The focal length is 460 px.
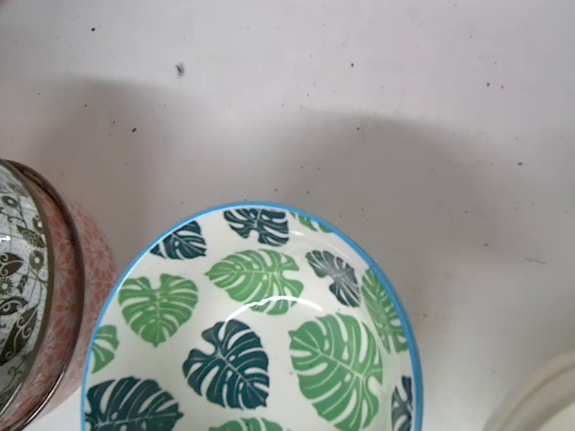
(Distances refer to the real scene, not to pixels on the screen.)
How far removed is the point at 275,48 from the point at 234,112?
3.9cm

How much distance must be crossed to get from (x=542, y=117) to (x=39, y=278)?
0.254 m

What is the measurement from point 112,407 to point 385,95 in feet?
0.564

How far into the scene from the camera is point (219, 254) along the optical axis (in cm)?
18.7

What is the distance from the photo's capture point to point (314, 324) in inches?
7.73

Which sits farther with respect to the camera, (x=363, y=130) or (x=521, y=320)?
(x=363, y=130)

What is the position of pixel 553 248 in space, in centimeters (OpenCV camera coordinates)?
(11.6, 1.3, 18.6)

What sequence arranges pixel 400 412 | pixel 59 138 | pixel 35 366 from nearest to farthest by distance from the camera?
pixel 400 412, pixel 35 366, pixel 59 138

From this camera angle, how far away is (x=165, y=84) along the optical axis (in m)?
0.275

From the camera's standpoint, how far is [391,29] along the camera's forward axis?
230 mm

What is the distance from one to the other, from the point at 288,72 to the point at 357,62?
37 mm

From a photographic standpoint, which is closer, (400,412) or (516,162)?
(400,412)

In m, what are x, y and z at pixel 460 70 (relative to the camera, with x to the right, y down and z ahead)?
(0.084, -0.065, 0.213)

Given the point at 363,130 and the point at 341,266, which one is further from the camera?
the point at 363,130

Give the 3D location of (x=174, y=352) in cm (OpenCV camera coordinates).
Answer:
(-4.5, 5.3, 20.2)

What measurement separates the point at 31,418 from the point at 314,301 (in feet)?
0.392

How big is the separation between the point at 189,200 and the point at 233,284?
7.0 centimetres

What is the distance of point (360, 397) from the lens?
18.2 centimetres

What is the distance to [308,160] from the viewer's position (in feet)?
0.771

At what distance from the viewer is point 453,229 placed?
20.3 centimetres

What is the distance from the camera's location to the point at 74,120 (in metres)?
0.294

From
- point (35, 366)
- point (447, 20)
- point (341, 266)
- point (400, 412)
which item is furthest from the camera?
point (447, 20)

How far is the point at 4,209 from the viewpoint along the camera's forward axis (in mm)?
247
